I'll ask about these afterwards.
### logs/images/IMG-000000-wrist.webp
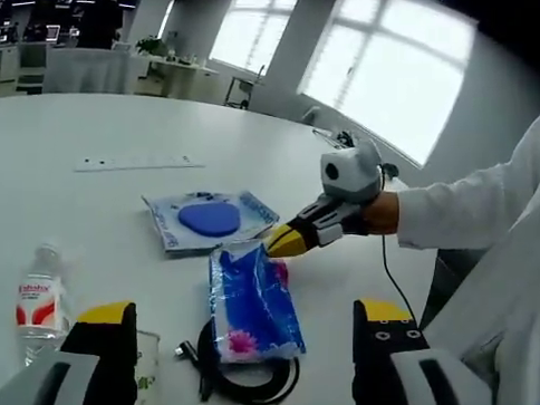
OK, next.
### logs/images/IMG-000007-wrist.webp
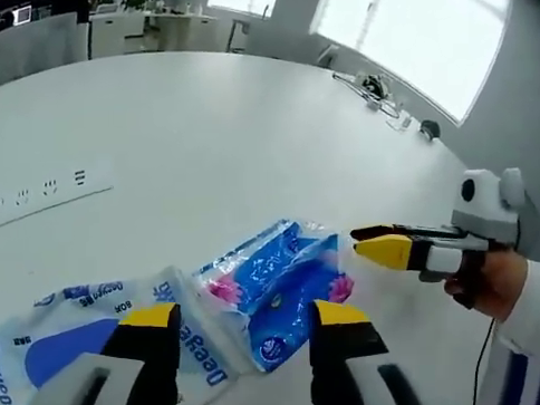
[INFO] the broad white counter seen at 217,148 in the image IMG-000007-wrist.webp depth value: 32.2 centimeters
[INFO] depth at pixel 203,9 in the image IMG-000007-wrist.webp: 296.8 centimeters
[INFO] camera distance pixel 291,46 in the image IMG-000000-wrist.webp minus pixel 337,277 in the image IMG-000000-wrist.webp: 219.4 centimeters
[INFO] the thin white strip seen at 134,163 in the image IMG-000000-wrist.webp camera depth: 41.4 centimeters
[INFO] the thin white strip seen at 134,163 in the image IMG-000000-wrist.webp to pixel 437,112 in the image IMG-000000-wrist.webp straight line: 240.4 centimeters
